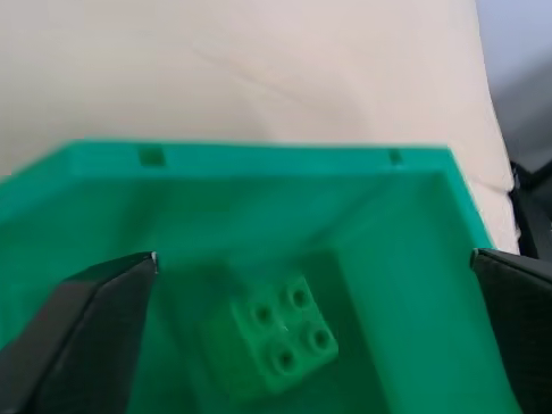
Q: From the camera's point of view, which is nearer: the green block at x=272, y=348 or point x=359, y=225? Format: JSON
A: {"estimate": "green block at x=272, y=348"}
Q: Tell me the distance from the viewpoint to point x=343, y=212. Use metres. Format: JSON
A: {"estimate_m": 0.193}
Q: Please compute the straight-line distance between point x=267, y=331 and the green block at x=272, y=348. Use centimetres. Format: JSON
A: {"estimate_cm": 0.7}
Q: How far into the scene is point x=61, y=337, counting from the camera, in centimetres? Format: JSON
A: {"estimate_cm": 6.2}
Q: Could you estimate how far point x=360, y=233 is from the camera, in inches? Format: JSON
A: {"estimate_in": 8.8}
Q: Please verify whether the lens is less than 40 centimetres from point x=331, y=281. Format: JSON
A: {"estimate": true}
